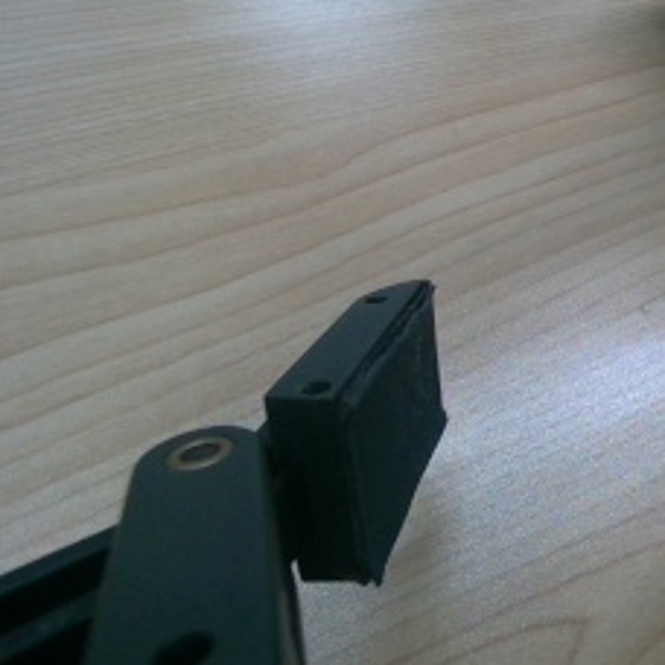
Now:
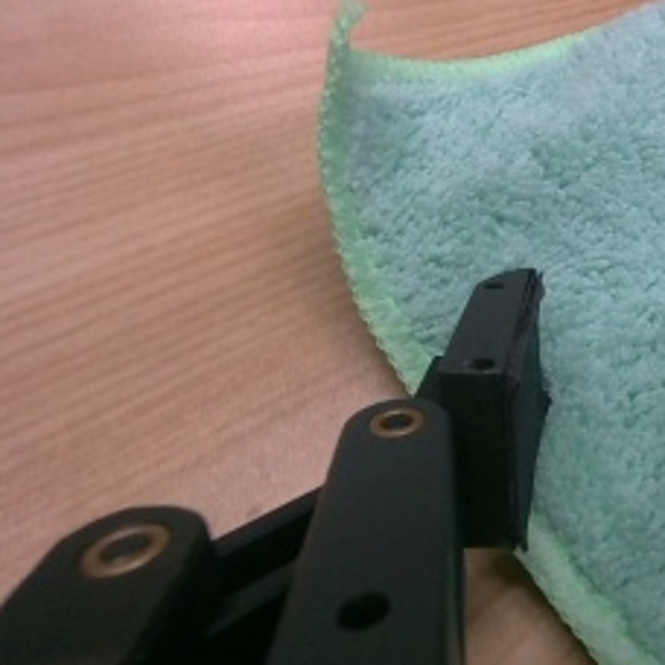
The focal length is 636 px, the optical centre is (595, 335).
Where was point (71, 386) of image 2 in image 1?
[230, 83]
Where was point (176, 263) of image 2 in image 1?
[294, 38]
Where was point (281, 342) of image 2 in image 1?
[350, 84]
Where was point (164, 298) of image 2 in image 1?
[286, 53]
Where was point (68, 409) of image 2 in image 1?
[228, 93]
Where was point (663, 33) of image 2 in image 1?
out of view
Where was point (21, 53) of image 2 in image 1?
out of view
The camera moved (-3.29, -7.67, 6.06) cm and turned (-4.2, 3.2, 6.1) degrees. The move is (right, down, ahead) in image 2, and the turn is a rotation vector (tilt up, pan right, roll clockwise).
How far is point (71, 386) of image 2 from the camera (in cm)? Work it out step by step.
In image 1: (230, 83)
Lens distortion: small
With the camera's turn undone = (230, 83) rotated by (4.2, -3.2, -6.1) degrees = (139, 63)
Disparity in y = 63 - 386 = -323 px
Pixels from centre = 63 - 335 = -272 px
Depth = (focal length * move down - pixels from centre * move ahead) / disparity = (636 * (-7.67) - (-272) * 6.06) / (-323) = (-4878.12 - (-1648.32)) / (-323) = -3229.8 / (-323) = 10.0 cm
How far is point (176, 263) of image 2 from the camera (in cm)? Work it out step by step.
In image 1: (294, 38)
Lens distortion: small
With the camera's turn undone = (294, 38) rotated by (4.2, -3.2, -6.1) degrees = (202, 7)
Disparity in y = 7 - 263 = -256 px
Pixels from centre = 7 - 335 = -328 px
Depth = (focal length * move down - pixels from centre * move ahead) / disparity = (636 * (-7.67) - (-328) * 6.06) / (-256) = (-4878.12 - (-1987.68)) / (-256) = -2890.44 / (-256) = 11.3 cm
